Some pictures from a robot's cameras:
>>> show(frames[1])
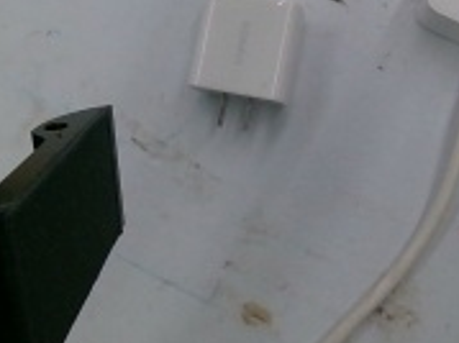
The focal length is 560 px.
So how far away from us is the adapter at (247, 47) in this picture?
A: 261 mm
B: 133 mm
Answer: A
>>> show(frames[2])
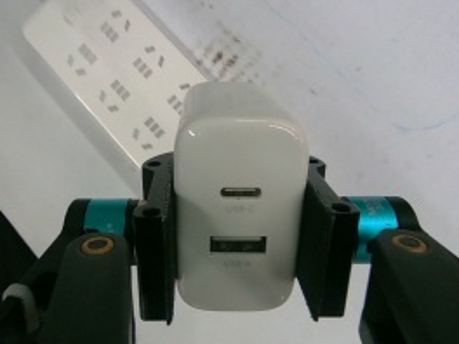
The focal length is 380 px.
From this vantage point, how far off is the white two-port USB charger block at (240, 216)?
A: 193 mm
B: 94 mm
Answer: B
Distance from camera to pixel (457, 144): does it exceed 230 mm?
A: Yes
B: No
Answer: A
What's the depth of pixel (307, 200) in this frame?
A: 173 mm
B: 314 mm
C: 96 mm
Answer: C
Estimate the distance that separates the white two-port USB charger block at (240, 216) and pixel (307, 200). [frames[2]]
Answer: 17 mm.
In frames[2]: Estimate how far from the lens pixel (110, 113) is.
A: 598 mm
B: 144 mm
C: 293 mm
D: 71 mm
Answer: C
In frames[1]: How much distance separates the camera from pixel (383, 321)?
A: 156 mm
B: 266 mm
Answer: B
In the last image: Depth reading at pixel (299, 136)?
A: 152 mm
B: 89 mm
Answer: B
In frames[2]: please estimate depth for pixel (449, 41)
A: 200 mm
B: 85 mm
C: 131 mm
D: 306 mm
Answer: D
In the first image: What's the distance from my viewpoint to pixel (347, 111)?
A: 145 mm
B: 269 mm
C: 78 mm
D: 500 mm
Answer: B
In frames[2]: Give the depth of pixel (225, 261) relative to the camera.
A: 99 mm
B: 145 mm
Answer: A
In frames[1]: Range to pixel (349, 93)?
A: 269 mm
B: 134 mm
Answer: A
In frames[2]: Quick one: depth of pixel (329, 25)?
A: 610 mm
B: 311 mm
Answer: B
